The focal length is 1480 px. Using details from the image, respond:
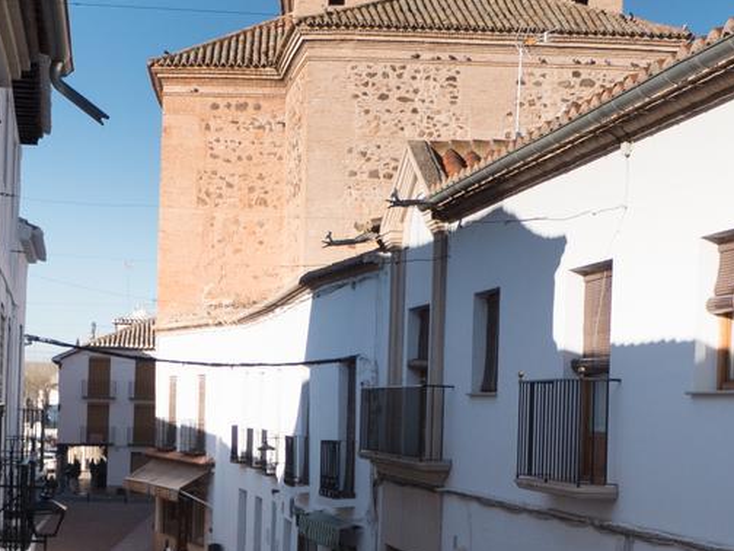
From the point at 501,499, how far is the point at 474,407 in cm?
136

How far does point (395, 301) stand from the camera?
19681mm

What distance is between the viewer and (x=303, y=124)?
33117 mm

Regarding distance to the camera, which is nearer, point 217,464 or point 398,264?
point 398,264

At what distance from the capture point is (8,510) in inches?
312

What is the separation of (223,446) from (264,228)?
666 centimetres

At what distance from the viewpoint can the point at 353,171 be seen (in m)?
33.1

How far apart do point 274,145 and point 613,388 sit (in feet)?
89.1

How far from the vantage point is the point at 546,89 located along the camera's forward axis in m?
32.7

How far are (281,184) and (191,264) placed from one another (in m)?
3.71

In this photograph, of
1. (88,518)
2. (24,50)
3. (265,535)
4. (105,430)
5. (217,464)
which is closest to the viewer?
(24,50)

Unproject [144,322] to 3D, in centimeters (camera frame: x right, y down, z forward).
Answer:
(-984, 207, 6519)

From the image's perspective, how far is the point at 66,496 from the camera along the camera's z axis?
58.8m

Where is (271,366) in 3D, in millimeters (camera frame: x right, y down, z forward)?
(-1798, 1714, 27926)

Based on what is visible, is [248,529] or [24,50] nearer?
[24,50]

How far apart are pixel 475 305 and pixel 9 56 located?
8.78m

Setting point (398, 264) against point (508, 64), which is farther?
point (508, 64)

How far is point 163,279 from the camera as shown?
132 feet

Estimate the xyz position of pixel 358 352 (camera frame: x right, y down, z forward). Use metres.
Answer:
(-0.12, 1.12, 21.70)

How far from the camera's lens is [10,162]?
14457 millimetres

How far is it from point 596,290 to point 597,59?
20.6 m

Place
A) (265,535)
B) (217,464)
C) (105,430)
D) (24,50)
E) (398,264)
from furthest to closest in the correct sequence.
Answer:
(105,430) → (217,464) → (265,535) → (398,264) → (24,50)

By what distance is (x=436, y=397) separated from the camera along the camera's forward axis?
17.1 meters
